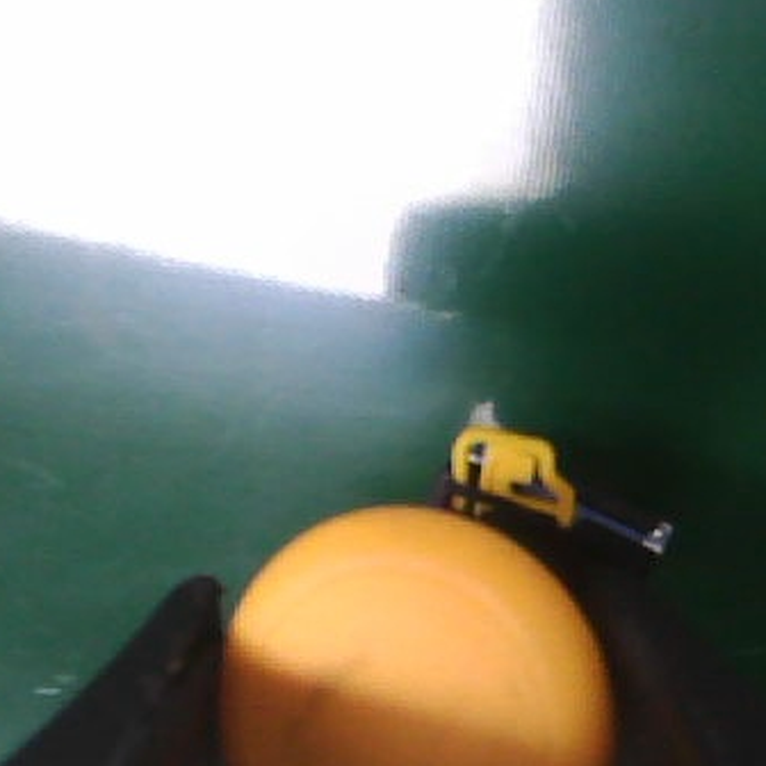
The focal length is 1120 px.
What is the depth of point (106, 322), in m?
0.188
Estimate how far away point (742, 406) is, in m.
0.179
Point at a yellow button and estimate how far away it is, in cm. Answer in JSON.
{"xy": [416, 691], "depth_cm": 10.1}
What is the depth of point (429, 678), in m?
0.101
